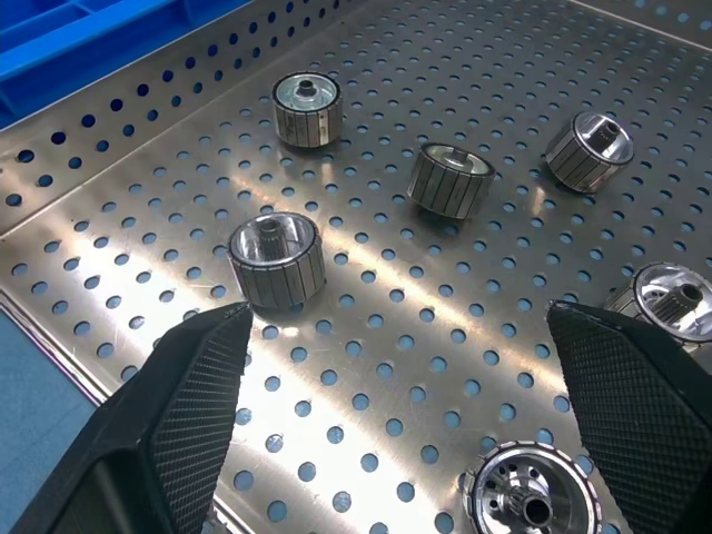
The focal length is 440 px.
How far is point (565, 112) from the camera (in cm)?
28.7
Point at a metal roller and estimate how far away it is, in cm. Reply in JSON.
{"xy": [275, 249], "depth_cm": 18.1}
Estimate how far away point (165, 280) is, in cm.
20.3
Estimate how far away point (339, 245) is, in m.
0.218
